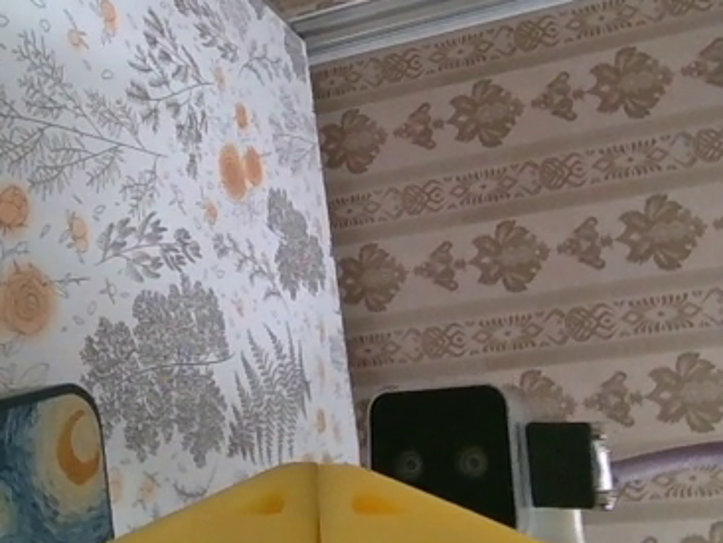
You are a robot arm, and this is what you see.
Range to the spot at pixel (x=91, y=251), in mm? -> 358 millimetres
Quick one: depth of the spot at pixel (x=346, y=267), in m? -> 0.784 metres
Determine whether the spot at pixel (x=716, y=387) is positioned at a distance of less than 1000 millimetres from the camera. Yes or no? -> yes
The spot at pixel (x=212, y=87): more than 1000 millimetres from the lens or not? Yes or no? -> no
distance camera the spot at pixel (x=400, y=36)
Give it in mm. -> 775 millimetres
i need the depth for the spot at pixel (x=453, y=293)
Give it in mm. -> 753 millimetres
